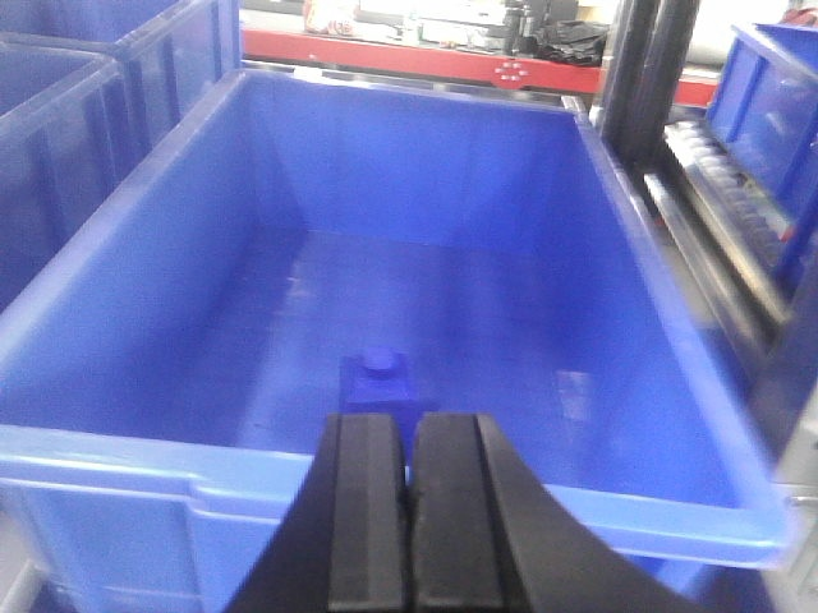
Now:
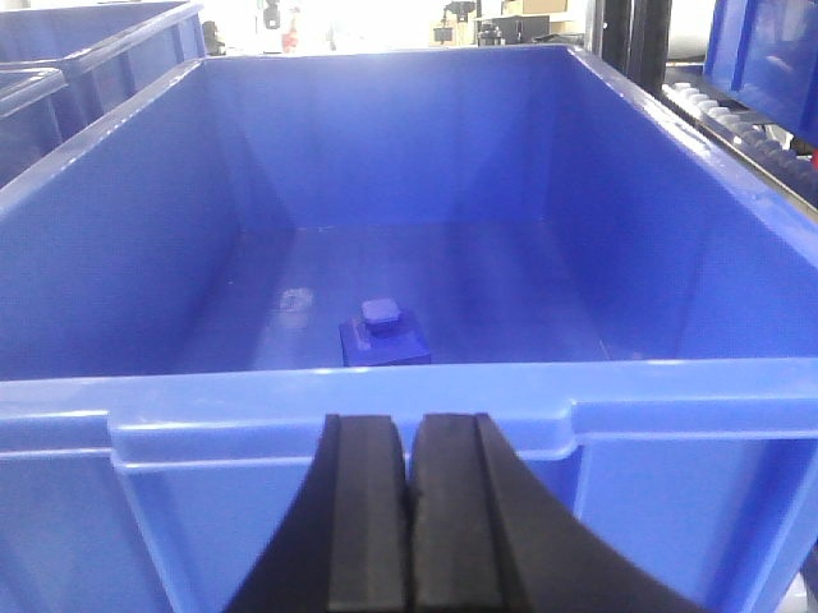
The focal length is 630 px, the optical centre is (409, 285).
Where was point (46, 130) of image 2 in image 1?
[96, 116]
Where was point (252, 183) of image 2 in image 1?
[275, 185]
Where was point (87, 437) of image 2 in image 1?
[166, 487]
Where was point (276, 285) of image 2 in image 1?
[286, 288]
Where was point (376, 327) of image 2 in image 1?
[372, 371]
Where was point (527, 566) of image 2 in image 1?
on the gripper
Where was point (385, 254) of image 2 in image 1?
[385, 271]
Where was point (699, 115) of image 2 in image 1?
[690, 164]
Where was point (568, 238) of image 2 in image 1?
[547, 285]
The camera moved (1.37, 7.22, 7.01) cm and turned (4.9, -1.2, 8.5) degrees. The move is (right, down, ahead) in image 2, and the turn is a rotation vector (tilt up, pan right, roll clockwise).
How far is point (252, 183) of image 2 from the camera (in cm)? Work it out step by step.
Match in image 1: (275, 185)
Lens distortion: small
With the camera's turn undone = (275, 185) rotated by (-4.9, 1.2, -8.5) degrees = (281, 259)
Disparity in y = 259 − 183 = 76 px
Pixels from centre = 259 − 285 = -26 px
Depth = (focal length × move down − pixels from centre × move ahead) ÷ disparity = (630 × 7.22 − (-26) × 7.01) ÷ 76 = (4548.6 − (-182.26)) ÷ 76 = 4730.86 ÷ 76 = 62.2 cm
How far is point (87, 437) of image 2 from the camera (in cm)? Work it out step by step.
Match in image 1: (166, 487)
Lens distortion: small
With the camera's turn undone = (166, 487) rotated by (-4.9, 1.2, -8.5) degrees = (210, 580)
Disparity in y = 580 − 437 = 143 px
Pixels from centre = 580 − 285 = 295 px
Depth = (focal length × move down − pixels from centre × move ahead) ÷ disparity = (630 × 7.22 − 295 × 7.01) ÷ 143 = (4548.6 − 2067.95) ÷ 143 = 2480.65 ÷ 143 = 17.3 cm
